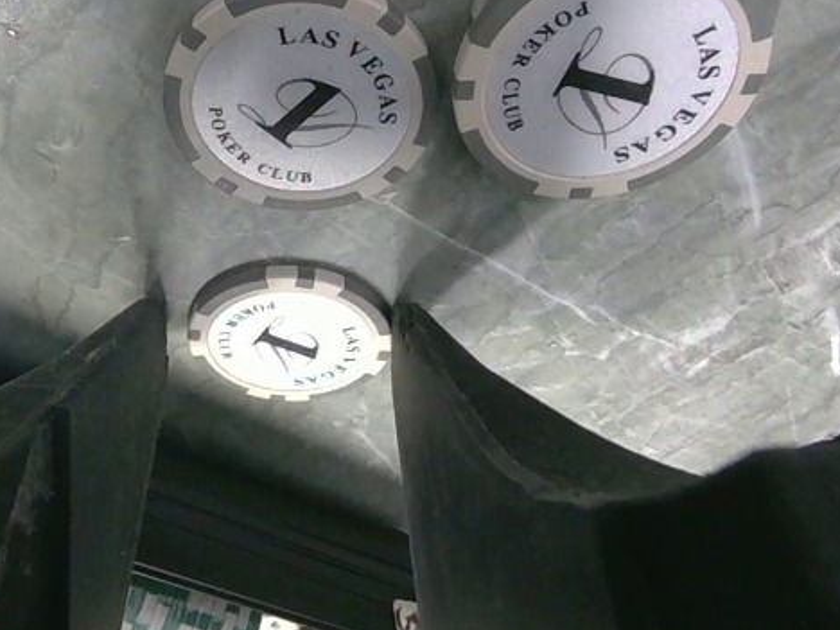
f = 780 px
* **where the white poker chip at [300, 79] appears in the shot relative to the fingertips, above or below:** above
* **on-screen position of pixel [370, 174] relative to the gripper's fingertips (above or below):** above
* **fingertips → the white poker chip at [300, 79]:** 5.5 centimetres
